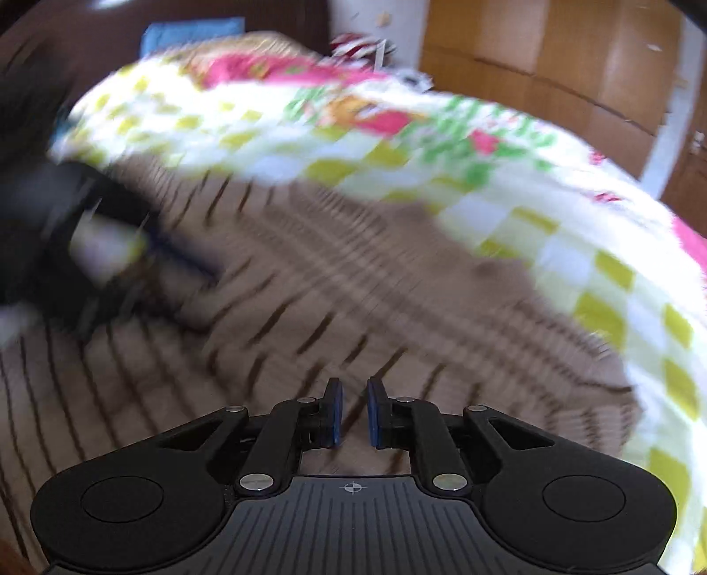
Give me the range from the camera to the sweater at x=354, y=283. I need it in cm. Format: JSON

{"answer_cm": 25.1}

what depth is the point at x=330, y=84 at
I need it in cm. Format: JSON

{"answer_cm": 86.7}

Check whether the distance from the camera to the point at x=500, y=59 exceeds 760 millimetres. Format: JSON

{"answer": true}

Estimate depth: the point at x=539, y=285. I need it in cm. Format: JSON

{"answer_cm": 26.1}

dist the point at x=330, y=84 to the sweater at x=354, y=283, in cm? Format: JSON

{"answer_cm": 91.9}

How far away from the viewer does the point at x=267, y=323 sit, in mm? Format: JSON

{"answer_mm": 217}

